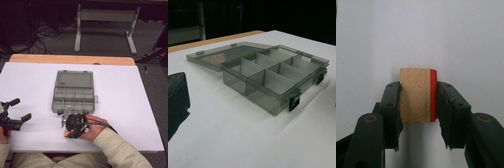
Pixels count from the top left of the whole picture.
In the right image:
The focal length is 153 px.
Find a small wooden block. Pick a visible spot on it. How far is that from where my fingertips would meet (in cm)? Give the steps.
Where the fingertips would meet: pixel (417, 92), depth ≈ 11.2 cm
Small wooden block: pixel (415, 95), depth ≈ 8.8 cm
Ahead = object depth - fingertip depth = 8.8 - 11.2 = -2.4 cm
Right of the fingertips ≈ -0.3 cm
Down from the fingertips ≈ 0.0 cm
Total distance = √(ahead² + right² + down²) = √((-2.4)² + (-0.3)² + 0.0²) = 2.4 cm
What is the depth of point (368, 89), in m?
0.118
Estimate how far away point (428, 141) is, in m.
0.115
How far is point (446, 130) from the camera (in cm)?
7.6
